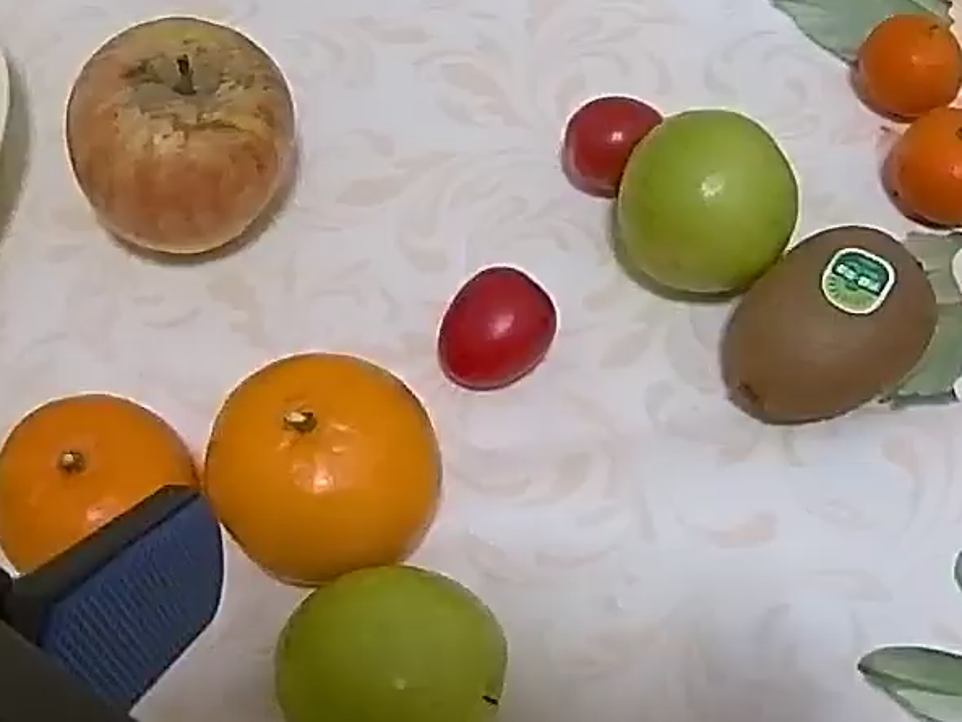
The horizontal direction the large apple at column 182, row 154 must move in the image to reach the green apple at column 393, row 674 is right.
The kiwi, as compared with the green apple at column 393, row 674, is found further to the right in the image.
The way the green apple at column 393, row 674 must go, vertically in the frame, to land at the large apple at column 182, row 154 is up.
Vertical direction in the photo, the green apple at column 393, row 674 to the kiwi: up.
